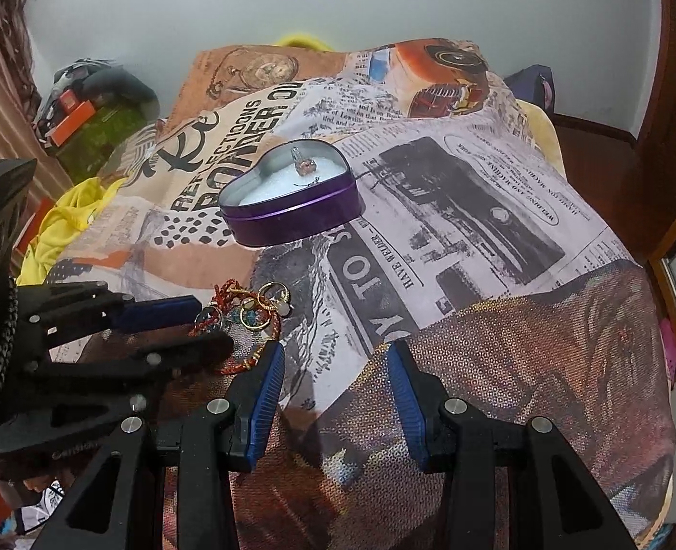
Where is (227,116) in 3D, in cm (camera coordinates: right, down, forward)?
(-15.6, -22.6, 36.0)

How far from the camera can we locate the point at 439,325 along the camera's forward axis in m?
0.137

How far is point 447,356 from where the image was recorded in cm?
12.7

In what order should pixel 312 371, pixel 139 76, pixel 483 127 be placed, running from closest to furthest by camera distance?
pixel 312 371
pixel 483 127
pixel 139 76

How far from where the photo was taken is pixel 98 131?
1055 mm

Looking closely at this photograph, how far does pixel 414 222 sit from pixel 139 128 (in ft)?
6.257

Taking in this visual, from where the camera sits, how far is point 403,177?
223 millimetres

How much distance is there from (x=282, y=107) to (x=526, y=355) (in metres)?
0.378

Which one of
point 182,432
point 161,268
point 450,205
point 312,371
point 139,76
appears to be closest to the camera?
point 182,432

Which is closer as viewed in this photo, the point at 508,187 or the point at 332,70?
the point at 508,187

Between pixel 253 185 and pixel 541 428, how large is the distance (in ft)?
0.764

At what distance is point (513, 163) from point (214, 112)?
401 millimetres

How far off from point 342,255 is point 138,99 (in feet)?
6.105

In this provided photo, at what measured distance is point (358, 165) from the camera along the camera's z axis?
24.8 centimetres

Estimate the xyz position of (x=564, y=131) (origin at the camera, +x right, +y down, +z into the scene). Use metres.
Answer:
(1.325, -0.832, 1.209)

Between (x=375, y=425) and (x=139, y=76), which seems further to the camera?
(x=139, y=76)

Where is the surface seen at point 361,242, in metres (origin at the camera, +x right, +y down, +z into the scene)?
(0.014, -0.020, 0.184)

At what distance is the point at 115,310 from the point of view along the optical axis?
13.4cm

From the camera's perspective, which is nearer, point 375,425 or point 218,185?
point 375,425

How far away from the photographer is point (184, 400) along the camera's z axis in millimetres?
137

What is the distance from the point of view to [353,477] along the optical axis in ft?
0.332

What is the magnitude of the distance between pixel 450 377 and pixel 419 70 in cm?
62.4

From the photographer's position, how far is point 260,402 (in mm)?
82
